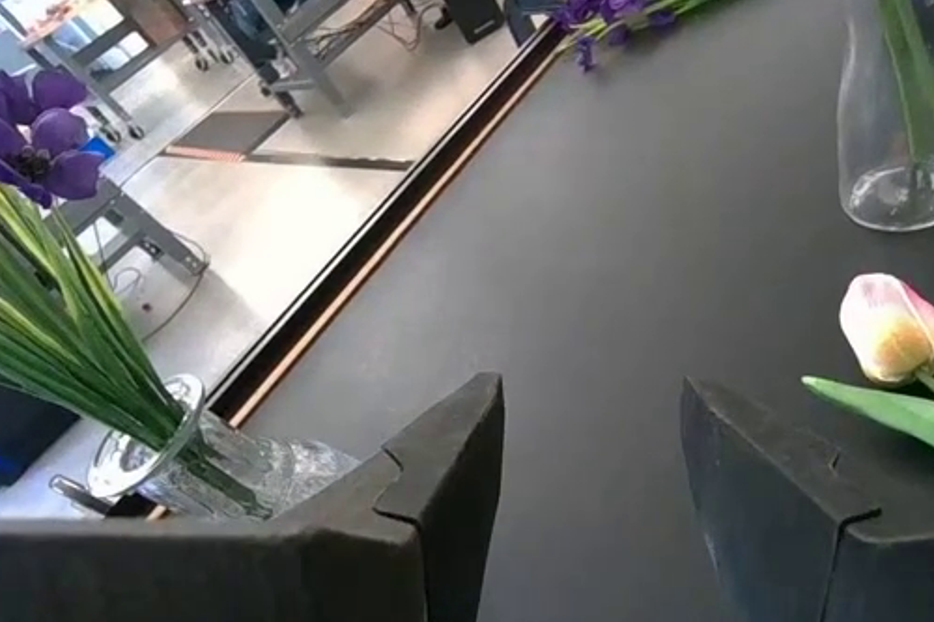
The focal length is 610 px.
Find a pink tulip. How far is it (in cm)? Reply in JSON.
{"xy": [895, 325], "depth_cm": 22.9}
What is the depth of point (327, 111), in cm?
384.0
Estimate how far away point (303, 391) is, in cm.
42.6
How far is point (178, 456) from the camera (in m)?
0.21
